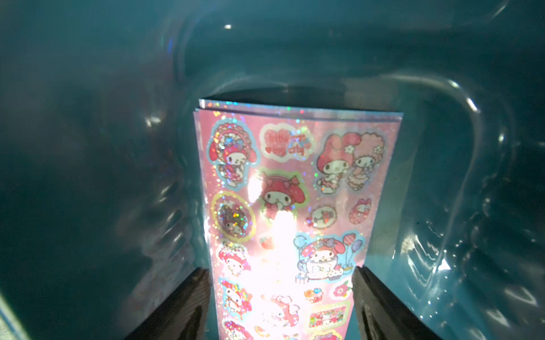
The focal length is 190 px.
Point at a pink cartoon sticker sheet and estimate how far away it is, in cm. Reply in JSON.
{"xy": [294, 167], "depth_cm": 9.1}
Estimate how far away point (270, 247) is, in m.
0.106
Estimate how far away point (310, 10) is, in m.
0.066
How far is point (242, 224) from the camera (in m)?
0.103
